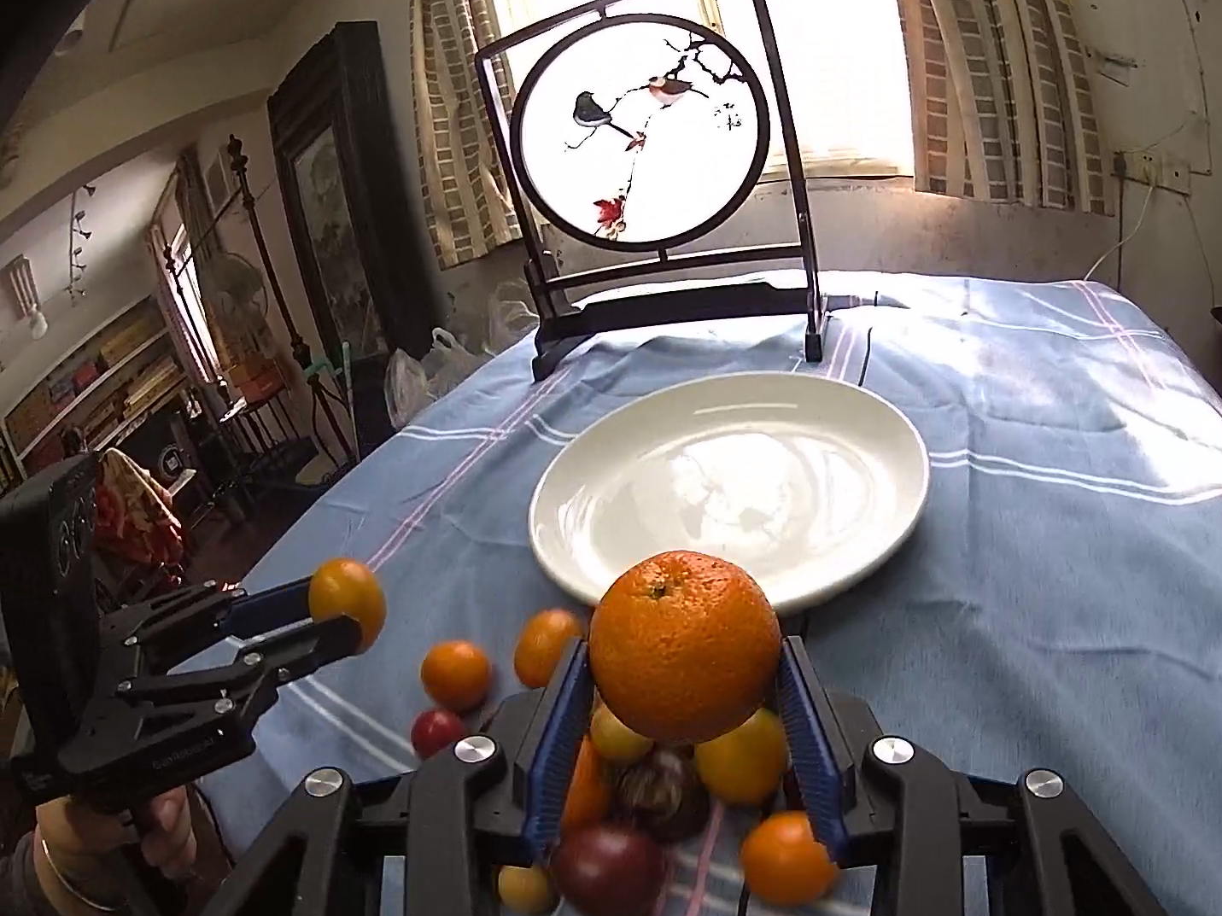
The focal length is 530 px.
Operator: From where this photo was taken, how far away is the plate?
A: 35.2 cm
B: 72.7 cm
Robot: A
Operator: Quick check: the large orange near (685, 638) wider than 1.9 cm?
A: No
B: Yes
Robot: B
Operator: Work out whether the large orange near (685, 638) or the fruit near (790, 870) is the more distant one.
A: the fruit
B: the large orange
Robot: A
